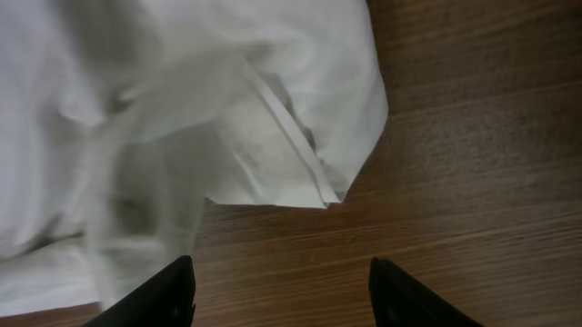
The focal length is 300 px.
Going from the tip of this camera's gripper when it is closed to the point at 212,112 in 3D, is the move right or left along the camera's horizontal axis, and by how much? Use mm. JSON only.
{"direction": "left", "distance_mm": 34}

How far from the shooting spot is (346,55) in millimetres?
120

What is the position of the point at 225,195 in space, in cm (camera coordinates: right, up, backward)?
(-3.2, -1.7, -15.3)

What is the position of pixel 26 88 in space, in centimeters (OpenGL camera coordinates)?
(-11.7, 3.3, -13.0)

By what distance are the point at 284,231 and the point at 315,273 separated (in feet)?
0.145

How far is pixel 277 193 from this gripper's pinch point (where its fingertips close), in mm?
57

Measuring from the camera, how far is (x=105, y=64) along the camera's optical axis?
125mm

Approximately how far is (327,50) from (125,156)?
109 millimetres

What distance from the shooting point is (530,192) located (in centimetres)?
16.6

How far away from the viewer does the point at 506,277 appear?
20.4 cm

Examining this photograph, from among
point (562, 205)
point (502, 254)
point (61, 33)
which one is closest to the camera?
point (61, 33)

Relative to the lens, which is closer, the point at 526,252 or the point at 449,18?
the point at 449,18

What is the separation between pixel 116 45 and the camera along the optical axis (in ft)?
0.400

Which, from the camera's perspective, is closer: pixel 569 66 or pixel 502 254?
pixel 569 66

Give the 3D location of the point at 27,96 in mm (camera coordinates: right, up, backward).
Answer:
(-118, 30, -132)

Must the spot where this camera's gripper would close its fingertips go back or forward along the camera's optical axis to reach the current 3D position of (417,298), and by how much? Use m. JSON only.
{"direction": "back", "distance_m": 0.029}

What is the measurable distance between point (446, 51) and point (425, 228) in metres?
0.104

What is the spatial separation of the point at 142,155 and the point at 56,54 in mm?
54

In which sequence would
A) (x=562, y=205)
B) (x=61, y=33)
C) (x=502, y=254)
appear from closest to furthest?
1. (x=61, y=33)
2. (x=562, y=205)
3. (x=502, y=254)

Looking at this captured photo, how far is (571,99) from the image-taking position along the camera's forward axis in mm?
139

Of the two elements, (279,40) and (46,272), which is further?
(46,272)

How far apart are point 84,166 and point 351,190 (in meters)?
0.140

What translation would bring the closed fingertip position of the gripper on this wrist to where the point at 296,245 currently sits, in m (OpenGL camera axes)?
(0.006, -0.017, -0.089)

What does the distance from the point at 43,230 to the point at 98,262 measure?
3.8 centimetres

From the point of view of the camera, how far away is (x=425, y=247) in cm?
18.7

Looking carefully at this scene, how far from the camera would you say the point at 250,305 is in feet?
0.704

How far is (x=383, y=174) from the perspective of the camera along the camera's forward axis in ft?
0.519
